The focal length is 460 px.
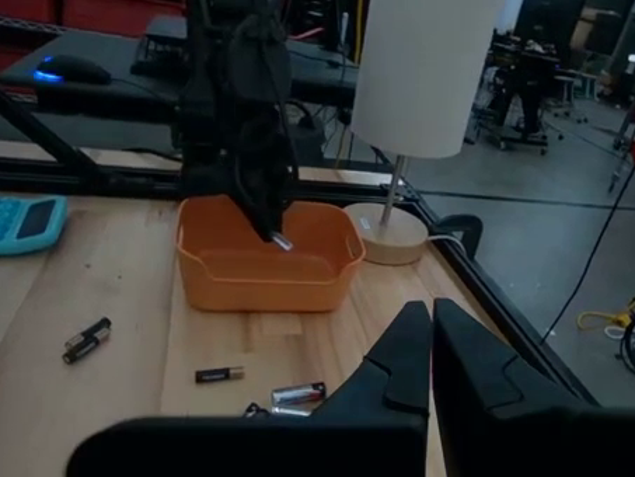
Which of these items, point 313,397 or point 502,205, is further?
point 502,205

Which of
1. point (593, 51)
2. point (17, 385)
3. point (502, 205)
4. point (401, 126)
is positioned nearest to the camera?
point (17, 385)

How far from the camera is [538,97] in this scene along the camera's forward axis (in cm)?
427.4

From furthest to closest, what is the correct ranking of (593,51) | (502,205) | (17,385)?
(593,51) → (502,205) → (17,385)

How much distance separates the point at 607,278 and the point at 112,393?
2.770 m

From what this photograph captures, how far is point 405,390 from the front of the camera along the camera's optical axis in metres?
0.063

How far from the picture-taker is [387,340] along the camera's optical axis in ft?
0.266

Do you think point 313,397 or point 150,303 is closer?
point 313,397

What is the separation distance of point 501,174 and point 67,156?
3689mm

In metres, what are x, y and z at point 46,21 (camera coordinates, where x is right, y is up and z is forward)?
(-1.254, 1.014, 2.288)

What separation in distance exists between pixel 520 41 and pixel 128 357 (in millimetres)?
4696

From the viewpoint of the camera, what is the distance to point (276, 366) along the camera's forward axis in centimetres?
45.5

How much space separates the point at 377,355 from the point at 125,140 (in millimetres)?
958

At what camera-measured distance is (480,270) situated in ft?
2.127

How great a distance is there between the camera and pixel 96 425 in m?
0.379

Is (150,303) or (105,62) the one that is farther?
(105,62)

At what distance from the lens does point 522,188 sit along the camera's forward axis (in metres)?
3.578

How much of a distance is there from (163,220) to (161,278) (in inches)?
5.48

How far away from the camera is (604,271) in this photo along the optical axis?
8.274 ft

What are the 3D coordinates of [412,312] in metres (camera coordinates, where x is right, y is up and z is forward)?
(0.020, -0.016, 0.095)

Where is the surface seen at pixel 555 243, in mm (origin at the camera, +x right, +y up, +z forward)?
(1540, -32, 2772)

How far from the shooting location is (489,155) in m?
4.226

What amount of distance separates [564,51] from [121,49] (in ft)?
13.956
